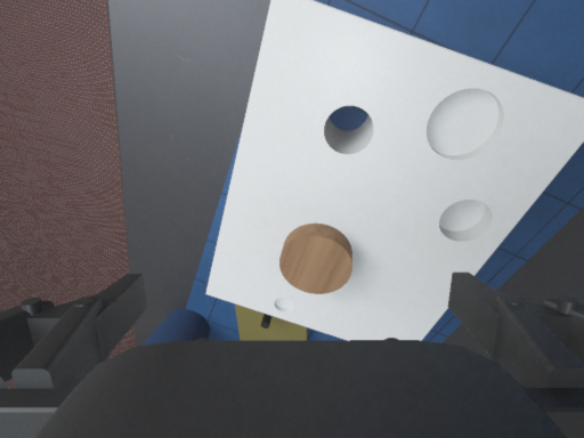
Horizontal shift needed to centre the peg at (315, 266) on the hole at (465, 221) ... 8.3 centimetres
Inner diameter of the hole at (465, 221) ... 2.6 centimetres
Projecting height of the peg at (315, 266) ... 1.3 centimetres
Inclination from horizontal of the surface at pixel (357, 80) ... 0°
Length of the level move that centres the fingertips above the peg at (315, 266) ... 3.7 centimetres
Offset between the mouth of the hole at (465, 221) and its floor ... 1.0 centimetres
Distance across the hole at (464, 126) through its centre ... 3.3 centimetres
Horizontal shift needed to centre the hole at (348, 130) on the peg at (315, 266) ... 7.5 centimetres
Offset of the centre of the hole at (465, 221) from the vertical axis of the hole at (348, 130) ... 7.9 centimetres
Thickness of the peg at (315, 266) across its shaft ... 4.2 centimetres
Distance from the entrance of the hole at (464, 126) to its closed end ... 0.6 centimetres
